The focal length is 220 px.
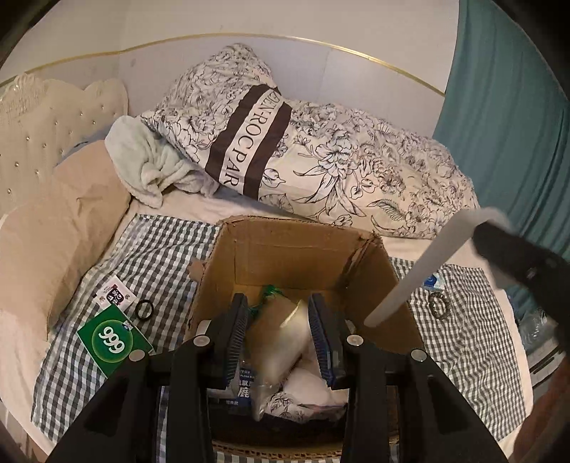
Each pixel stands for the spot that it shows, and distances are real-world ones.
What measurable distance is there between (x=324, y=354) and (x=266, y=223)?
22.9 centimetres

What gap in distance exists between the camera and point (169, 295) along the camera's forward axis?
1.116 feet

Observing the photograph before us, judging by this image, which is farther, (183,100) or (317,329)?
(183,100)

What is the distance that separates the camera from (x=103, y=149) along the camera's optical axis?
43.2 centimetres

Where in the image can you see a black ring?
[144,310]

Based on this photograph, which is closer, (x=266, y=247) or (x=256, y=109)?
(x=266, y=247)

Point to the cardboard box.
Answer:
(303,256)

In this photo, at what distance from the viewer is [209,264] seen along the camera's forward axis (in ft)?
0.74

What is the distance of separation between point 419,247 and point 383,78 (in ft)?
3.08

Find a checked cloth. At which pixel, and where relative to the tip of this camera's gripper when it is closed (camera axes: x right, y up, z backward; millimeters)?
(153, 249), offset (-255, 25, -277)

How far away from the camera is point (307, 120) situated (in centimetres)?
51.9

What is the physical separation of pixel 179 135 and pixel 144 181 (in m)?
0.14

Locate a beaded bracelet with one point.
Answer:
(437, 306)

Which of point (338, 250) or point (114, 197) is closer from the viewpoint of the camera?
point (338, 250)

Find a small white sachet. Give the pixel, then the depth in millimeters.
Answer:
[116,296], 300 millimeters

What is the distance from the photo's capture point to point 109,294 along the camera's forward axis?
11.66 inches

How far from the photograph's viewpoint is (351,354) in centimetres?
7.3

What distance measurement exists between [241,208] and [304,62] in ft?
3.00

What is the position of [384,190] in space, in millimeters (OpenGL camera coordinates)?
(278, 139, -504)

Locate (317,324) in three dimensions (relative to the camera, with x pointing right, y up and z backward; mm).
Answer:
(19, -37, -96)

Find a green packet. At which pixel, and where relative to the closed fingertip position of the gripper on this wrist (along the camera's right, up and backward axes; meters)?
(112,342), offset (-0.196, -0.083, -0.060)

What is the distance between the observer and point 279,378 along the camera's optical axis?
0.20 metres

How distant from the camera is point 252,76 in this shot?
0.56 metres
